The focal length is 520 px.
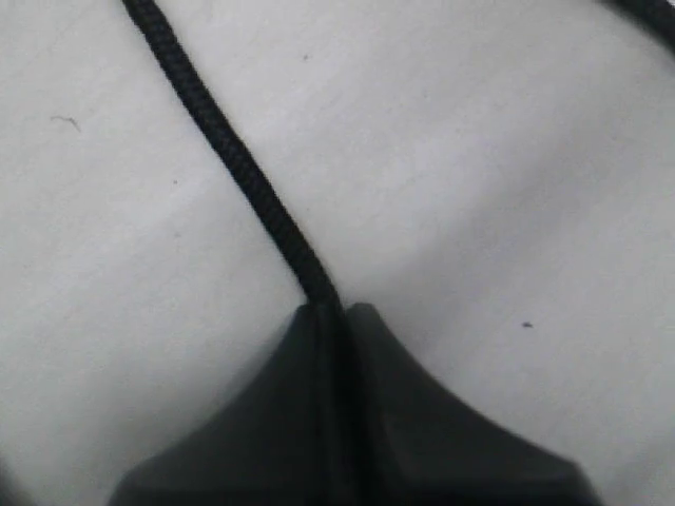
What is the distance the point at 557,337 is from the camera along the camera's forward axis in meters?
0.12

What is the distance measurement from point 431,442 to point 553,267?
0.07 m

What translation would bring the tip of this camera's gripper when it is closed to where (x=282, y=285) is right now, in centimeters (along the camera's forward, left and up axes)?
(0.1, 1.4, 1.9)

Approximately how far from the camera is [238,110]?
12.1cm

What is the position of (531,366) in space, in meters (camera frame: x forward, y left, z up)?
(0.121, -0.045, -0.032)

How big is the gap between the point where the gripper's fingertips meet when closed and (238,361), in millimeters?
24

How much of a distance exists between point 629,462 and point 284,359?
0.09m

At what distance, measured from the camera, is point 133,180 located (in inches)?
4.73

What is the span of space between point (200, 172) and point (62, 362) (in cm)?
5.3

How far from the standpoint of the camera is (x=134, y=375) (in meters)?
0.12

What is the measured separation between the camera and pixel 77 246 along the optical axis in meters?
0.12

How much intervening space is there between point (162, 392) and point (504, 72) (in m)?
0.11

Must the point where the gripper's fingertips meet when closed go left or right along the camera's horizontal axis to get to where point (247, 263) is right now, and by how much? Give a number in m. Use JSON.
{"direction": "left", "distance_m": 0.022}

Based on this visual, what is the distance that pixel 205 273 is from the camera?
12.0cm

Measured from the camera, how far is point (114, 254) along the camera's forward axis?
4.71 inches

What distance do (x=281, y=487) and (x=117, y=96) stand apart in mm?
99

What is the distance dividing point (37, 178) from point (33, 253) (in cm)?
1.7

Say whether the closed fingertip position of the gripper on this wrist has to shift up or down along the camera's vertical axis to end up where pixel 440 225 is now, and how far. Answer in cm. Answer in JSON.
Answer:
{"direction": "up", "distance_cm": 3.3}

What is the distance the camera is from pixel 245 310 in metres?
0.12

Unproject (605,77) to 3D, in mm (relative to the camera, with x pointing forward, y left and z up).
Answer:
(123, -63, 36)

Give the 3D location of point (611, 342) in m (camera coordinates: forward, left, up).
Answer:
(0.122, -0.064, -0.026)

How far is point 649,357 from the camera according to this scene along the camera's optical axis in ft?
0.40
